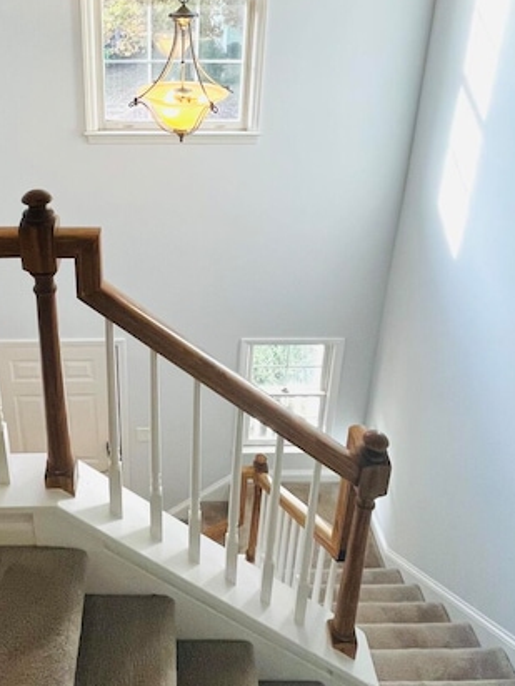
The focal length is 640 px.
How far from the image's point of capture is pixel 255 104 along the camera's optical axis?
3630mm

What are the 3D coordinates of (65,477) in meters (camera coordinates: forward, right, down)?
(1.66, -0.49, 0.32)

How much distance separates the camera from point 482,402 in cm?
316

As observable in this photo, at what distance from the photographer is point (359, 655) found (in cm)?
202

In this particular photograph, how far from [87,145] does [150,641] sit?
9.23 feet

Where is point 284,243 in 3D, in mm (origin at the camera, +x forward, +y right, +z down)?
(4223, 167, -677)

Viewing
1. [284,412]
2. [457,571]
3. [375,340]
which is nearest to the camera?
[284,412]

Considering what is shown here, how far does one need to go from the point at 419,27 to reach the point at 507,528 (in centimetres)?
256

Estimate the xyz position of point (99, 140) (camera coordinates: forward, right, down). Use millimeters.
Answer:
(3634, -955, -1230)

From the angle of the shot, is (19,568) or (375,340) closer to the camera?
(19,568)

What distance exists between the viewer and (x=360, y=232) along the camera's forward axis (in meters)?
4.24

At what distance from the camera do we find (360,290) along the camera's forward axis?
4.51 meters

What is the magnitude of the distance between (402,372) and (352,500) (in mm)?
2643

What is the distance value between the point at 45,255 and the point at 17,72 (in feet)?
8.53

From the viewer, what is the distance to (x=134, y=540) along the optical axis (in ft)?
5.66

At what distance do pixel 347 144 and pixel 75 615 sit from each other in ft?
10.1

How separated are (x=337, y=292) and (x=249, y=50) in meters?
1.75

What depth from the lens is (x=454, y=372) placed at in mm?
3485

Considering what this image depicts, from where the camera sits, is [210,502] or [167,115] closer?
[167,115]

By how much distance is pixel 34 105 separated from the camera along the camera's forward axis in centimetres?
346

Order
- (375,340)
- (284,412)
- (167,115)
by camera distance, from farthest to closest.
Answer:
(375,340), (167,115), (284,412)

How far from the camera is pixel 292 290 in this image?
14.6 feet

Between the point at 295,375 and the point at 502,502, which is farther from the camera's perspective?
the point at 295,375
